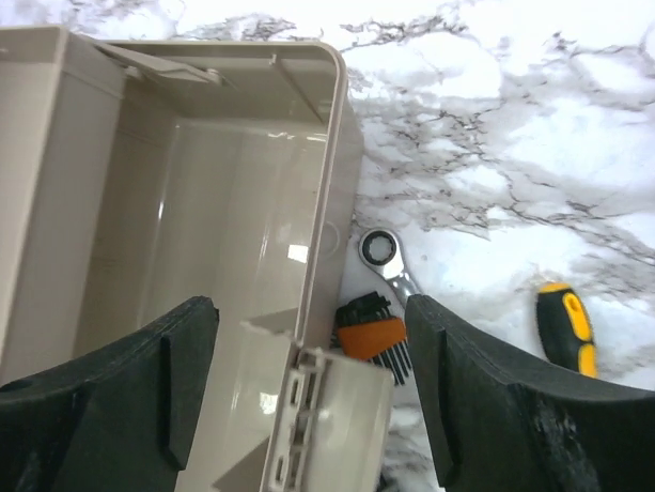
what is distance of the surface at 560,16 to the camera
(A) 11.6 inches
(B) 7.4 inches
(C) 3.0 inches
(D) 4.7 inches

A

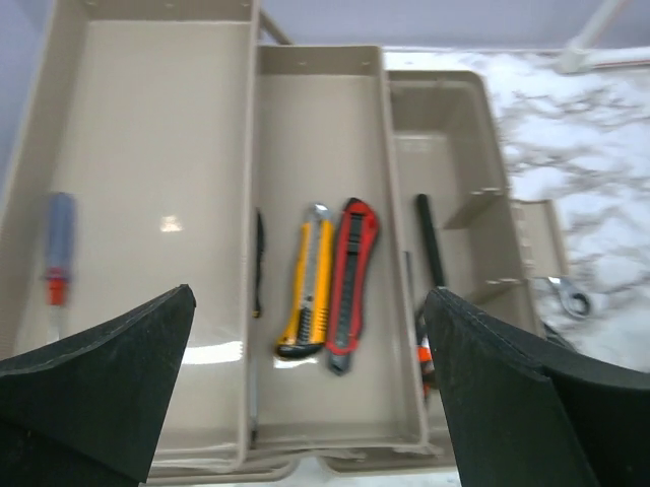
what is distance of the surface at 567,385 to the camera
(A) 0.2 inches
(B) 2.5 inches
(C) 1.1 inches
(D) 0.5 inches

B

